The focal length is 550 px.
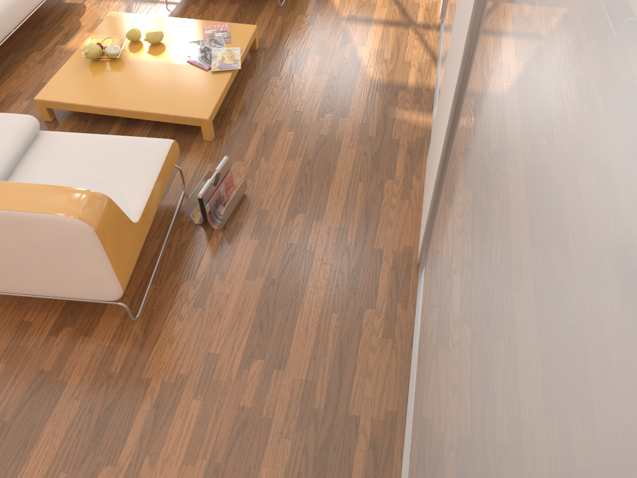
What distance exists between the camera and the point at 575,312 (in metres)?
0.47

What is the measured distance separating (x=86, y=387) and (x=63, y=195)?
0.75 m

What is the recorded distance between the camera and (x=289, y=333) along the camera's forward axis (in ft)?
7.32

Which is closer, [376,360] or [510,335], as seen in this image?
[510,335]

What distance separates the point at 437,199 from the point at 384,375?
702mm

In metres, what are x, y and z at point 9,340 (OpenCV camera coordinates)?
(-1.24, 0.41, 2.21)

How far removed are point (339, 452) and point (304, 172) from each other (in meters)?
1.44

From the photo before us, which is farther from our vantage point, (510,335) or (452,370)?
(452,370)

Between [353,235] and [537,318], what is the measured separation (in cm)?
199

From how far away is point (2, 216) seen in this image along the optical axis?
1790 millimetres

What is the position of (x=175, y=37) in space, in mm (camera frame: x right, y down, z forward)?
(-891, -1256, 3444)

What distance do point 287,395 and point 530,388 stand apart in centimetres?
158

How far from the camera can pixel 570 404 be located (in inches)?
18.0

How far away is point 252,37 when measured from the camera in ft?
11.4

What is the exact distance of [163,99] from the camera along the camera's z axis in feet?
9.89

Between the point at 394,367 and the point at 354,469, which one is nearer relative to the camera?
the point at 354,469

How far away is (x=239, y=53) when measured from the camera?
3.30 m

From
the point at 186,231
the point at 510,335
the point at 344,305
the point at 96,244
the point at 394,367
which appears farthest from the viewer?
the point at 186,231

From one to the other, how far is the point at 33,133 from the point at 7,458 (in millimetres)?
1363

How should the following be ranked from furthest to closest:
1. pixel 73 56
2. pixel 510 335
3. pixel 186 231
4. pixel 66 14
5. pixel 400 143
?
1. pixel 66 14
2. pixel 73 56
3. pixel 400 143
4. pixel 186 231
5. pixel 510 335

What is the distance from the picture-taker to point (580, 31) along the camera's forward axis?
0.58 metres

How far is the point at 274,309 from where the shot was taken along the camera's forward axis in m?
2.31

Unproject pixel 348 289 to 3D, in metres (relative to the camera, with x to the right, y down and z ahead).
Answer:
(0.13, 0.22, 2.37)
